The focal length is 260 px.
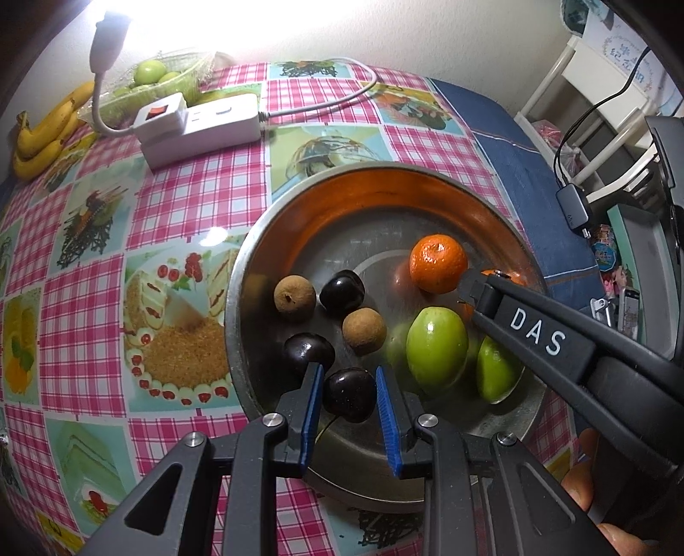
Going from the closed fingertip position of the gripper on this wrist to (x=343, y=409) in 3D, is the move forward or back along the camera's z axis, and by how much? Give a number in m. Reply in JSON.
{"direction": "back", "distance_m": 0.018}

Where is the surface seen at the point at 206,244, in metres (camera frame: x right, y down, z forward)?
(-0.098, -0.039, 0.162)

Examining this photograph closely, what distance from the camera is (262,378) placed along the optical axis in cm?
12.4

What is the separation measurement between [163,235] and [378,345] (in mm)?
173

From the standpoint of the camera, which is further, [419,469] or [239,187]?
[239,187]

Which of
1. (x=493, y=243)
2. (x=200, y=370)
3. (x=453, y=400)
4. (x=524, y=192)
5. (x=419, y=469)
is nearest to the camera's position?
(x=419, y=469)

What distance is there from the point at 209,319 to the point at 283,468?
11.5cm

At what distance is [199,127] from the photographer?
160 millimetres

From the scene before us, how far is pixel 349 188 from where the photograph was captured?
0.171m

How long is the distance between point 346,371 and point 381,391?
0.077 ft

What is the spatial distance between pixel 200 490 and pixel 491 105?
605 mm

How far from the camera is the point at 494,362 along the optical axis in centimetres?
14.7

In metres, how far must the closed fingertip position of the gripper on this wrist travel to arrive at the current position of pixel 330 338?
0.033

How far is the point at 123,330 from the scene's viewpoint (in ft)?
0.438

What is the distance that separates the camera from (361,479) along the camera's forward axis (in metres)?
0.118

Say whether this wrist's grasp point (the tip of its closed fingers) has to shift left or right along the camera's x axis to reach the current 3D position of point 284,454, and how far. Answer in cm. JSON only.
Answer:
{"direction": "left", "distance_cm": 1.8}

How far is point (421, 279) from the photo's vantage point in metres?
0.164

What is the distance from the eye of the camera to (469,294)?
12.1cm

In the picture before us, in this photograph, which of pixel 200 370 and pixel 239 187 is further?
pixel 239 187

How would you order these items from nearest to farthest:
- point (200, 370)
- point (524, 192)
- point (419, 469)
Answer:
point (419, 469) → point (200, 370) → point (524, 192)

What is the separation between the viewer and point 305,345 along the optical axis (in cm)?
13.6

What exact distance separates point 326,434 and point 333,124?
26.8 cm

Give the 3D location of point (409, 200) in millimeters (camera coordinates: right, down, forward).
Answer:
(49, -79, 192)

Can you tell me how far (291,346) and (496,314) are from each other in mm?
102

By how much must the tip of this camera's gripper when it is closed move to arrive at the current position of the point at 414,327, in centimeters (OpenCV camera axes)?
(3.9, -2.0, 1.6)

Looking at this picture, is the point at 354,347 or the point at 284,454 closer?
the point at 284,454

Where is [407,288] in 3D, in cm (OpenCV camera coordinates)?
(4.3, -0.8, 18.0)
